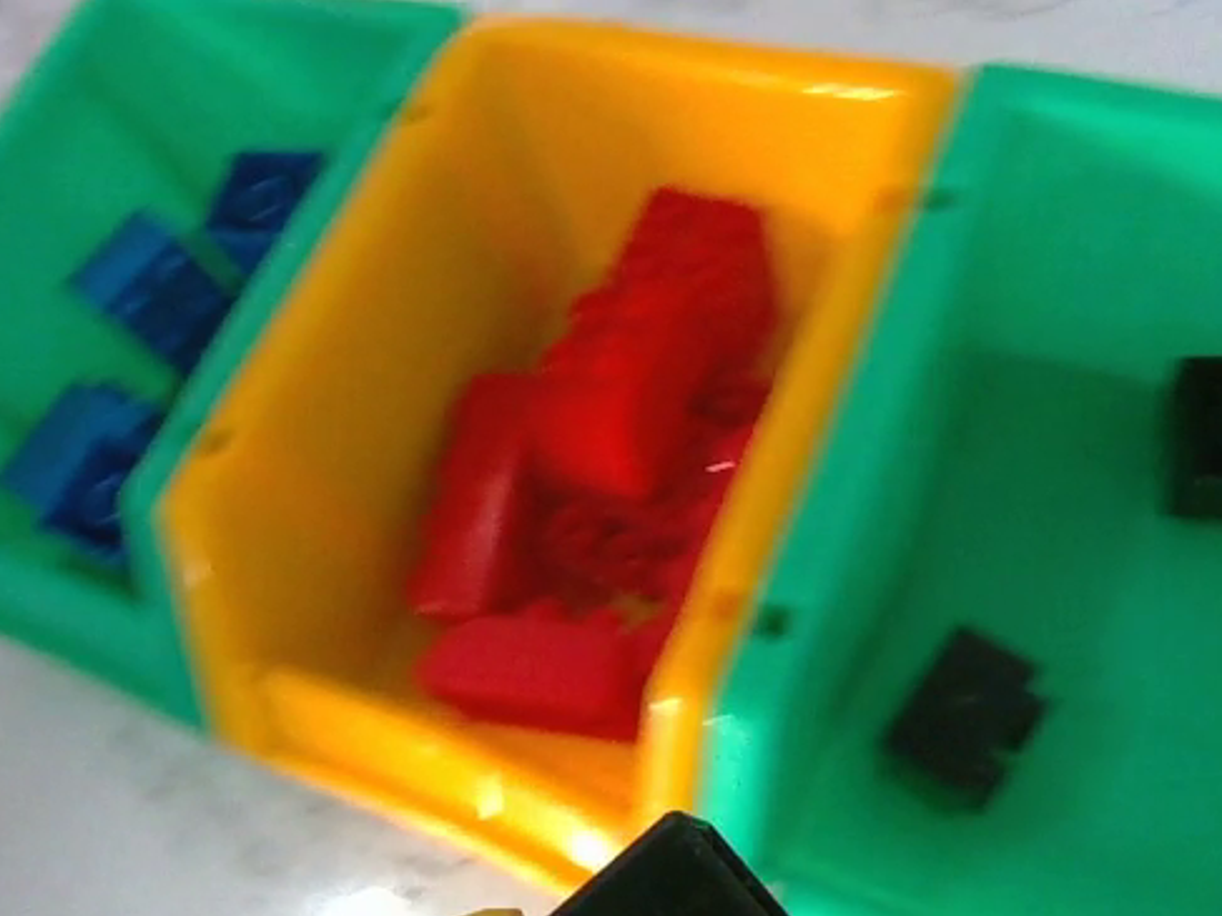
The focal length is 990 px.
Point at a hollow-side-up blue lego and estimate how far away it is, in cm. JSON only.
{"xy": [69, 470], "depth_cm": 26.4}
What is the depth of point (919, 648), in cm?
23.3
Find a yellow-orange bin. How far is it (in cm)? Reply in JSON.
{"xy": [525, 154], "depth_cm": 25.0}
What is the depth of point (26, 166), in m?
0.258
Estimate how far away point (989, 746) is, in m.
0.192
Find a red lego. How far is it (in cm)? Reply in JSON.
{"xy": [475, 568], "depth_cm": 22.7}
